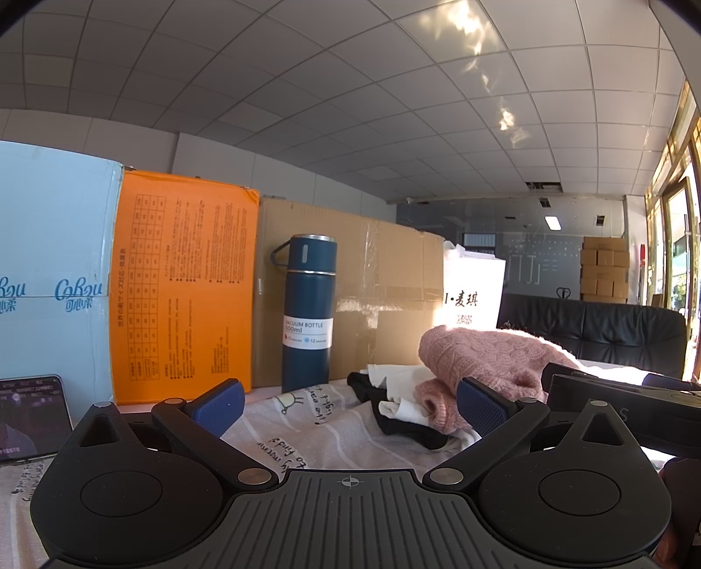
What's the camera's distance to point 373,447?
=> That's 29 centimeters.
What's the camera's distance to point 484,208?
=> That's 569 centimeters.
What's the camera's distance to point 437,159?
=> That's 402 centimeters.
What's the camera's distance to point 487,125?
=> That's 286 centimeters.
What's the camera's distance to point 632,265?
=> That's 337 centimeters.
